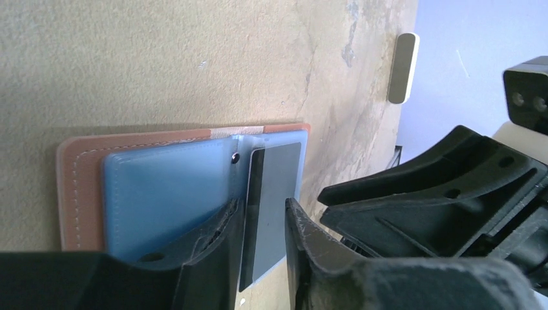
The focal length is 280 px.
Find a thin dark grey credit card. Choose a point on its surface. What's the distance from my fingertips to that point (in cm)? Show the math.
Where the fingertips would meet: pixel (263, 204), depth ≈ 14.8 cm
Thin dark grey credit card: pixel (274, 161), depth ≈ 17.1 cm
Ahead = object depth - fingertip depth = 17.1 - 14.8 = 2.3 cm
Right of the fingertips ≈ 0.6 cm
Down from the fingertips ≈ -2.3 cm
Total distance = sqrt(ahead^2 + right^2 + down^2) = sqrt(2.3^2 + 0.6^2 + (-2.3)^2) = 3.3 cm
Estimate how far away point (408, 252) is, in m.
0.183
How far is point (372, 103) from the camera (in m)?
0.374
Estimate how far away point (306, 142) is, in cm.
22.0
